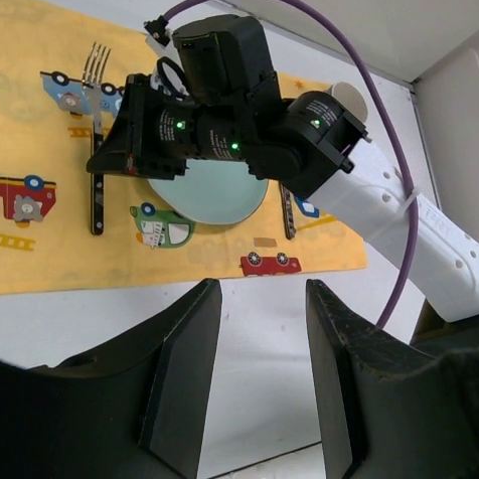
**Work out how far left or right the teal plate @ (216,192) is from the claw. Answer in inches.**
left 3.0 inches

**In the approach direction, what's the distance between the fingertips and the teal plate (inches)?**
12.6 inches

